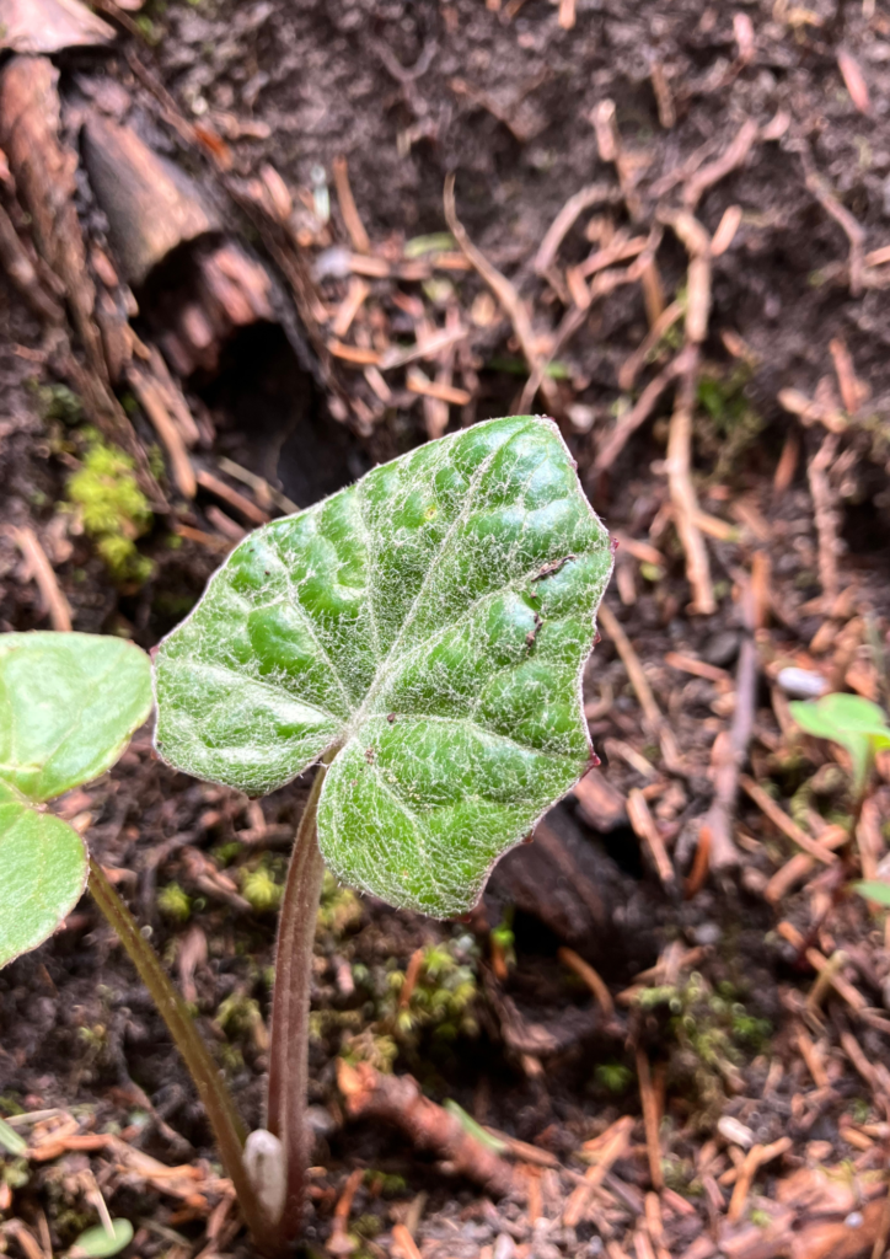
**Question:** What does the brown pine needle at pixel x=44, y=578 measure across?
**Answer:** 2 mm.

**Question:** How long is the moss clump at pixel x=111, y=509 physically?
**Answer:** 18 mm.

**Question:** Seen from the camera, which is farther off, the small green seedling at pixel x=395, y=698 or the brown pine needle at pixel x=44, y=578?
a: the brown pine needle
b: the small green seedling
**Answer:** a

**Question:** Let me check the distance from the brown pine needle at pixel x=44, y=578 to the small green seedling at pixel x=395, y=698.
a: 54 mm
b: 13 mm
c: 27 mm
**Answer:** a

